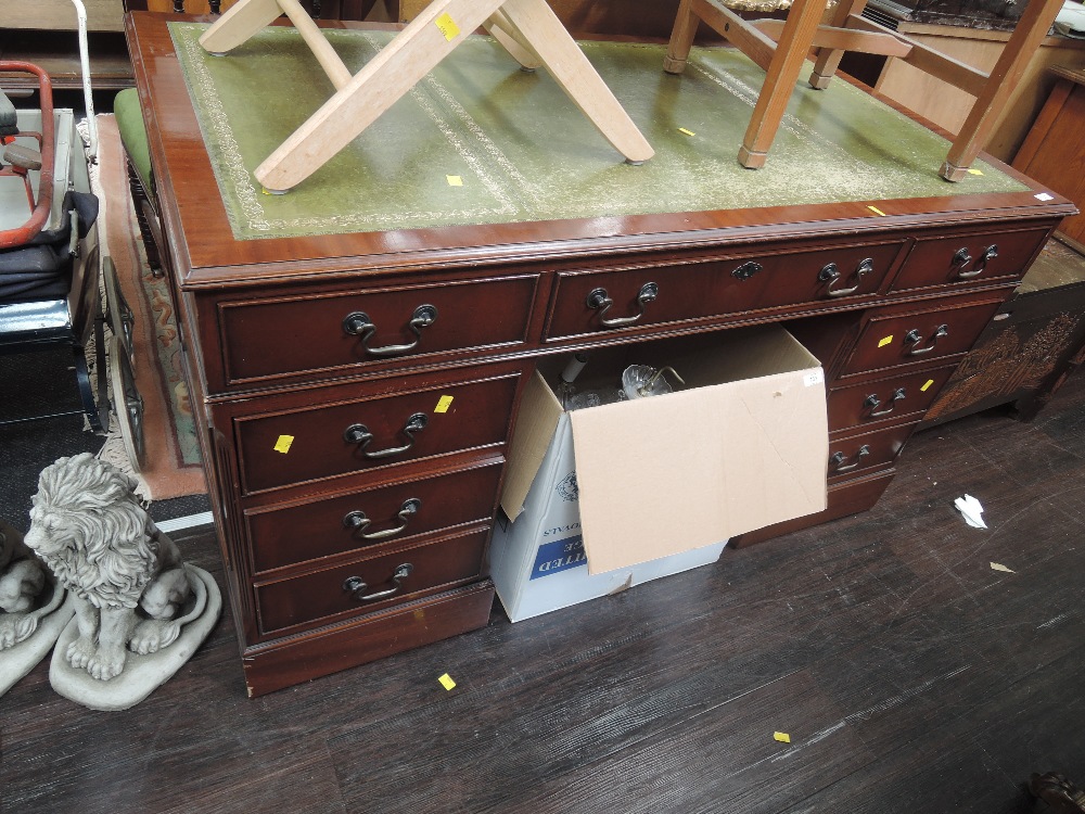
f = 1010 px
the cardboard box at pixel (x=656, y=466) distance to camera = 1607 mm
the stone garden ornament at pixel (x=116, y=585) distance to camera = 1569 mm
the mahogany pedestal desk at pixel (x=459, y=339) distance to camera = 1375 mm
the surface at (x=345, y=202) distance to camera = 1311 mm
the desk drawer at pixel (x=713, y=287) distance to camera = 1510 mm
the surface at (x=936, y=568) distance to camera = 2216 mm
